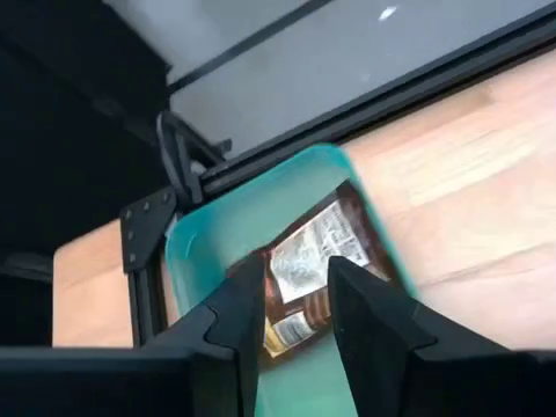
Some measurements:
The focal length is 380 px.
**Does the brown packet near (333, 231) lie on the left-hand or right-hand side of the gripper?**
My answer: right.

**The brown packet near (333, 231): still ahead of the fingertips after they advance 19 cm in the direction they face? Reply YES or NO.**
NO

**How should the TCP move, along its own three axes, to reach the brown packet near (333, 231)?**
It's 2.9 cm to the right, 2.4 cm down and 9.3 cm forward.

